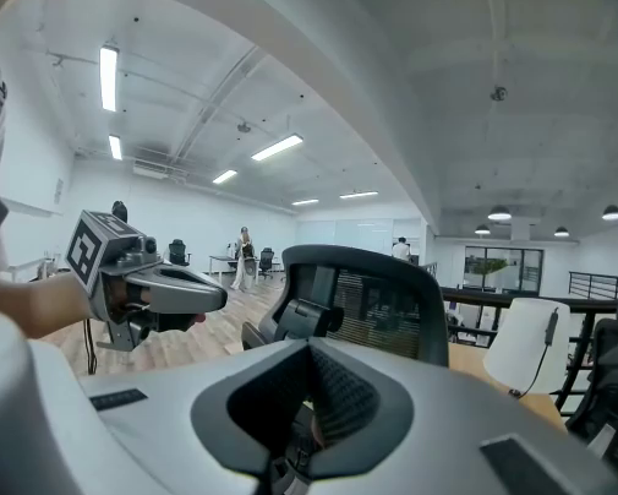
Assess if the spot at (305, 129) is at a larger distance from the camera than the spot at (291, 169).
Nope
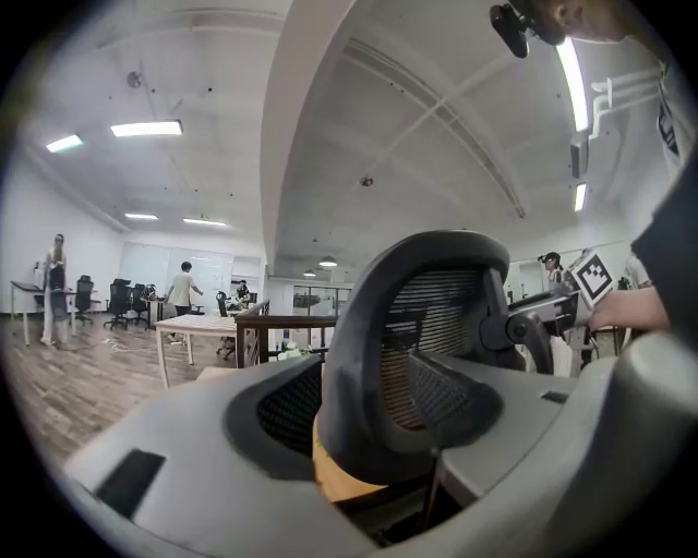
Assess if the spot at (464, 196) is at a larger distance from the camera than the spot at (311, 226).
Nope
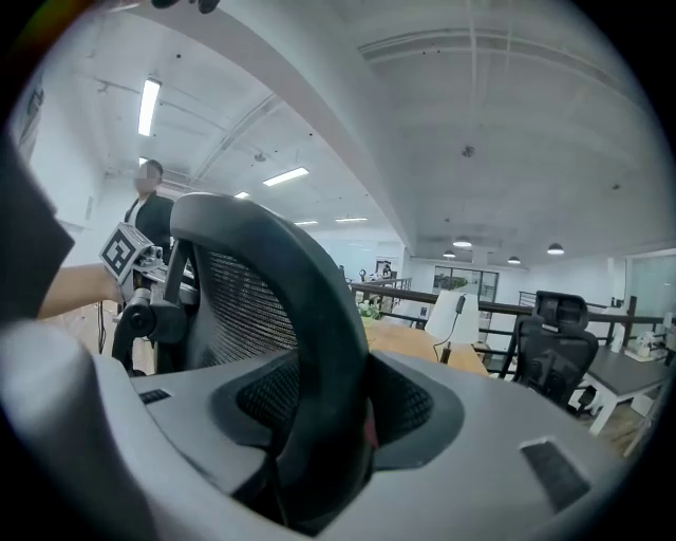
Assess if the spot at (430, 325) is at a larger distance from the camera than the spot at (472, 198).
Nope
